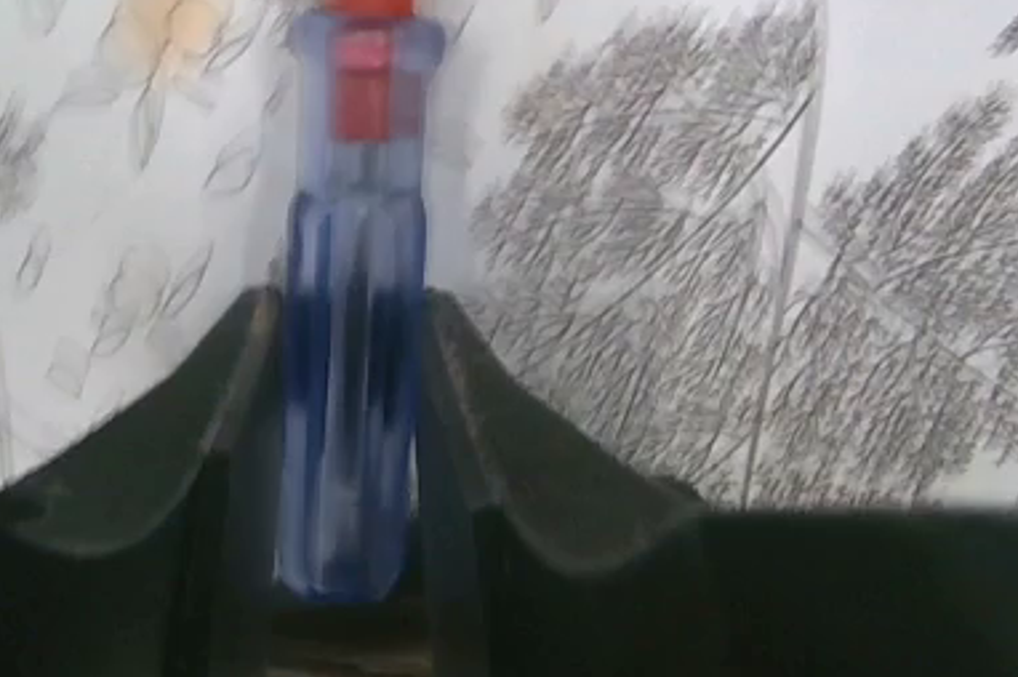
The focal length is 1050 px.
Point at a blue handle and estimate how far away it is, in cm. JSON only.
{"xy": [358, 214], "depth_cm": 14.0}
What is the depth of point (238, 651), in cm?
9.3
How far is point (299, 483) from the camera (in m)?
0.144
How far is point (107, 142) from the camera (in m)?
0.151
